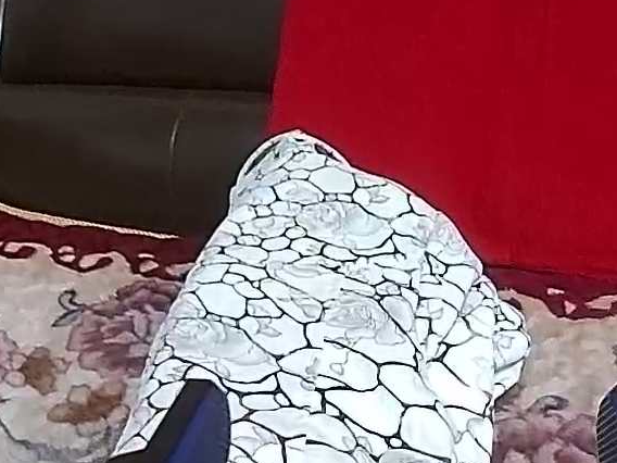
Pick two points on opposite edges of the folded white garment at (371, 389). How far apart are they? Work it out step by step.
Real size ≈ 22.2 cm
Opposite edges: (166, 316), (492, 432)
Size in the image = √((492 − 166)² + (432 − 316)²) = 346 px
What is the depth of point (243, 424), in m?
0.338
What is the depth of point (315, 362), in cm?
40.0
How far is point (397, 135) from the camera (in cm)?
70.2
